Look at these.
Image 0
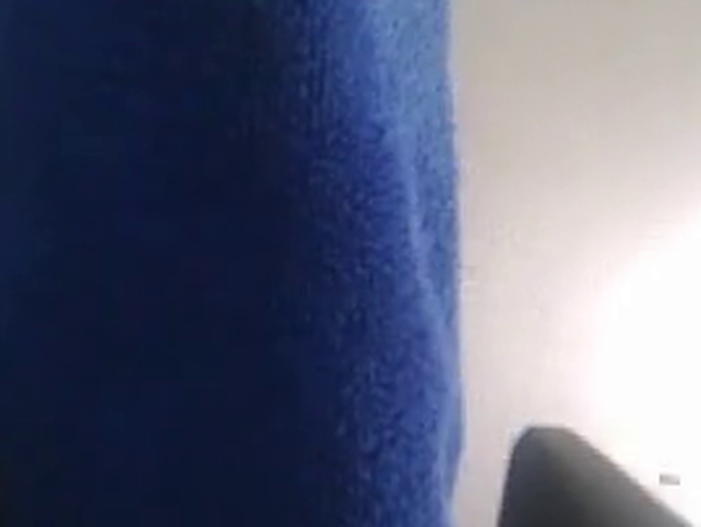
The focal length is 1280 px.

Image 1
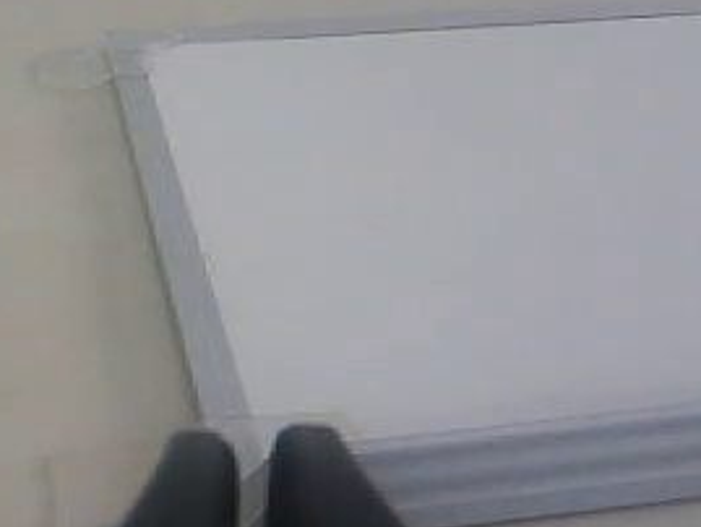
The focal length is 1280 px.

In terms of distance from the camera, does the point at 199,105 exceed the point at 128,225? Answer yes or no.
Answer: yes
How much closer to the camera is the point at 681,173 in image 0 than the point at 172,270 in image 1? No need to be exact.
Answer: 155 mm
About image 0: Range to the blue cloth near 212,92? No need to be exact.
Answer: 126 mm
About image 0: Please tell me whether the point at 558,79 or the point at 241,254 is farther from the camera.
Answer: the point at 558,79
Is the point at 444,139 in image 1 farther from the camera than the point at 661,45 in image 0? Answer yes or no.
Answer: yes
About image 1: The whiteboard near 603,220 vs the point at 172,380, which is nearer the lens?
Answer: the point at 172,380
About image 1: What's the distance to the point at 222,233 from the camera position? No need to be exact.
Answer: 456 mm
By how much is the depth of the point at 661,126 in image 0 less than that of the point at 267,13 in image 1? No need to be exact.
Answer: 340 mm
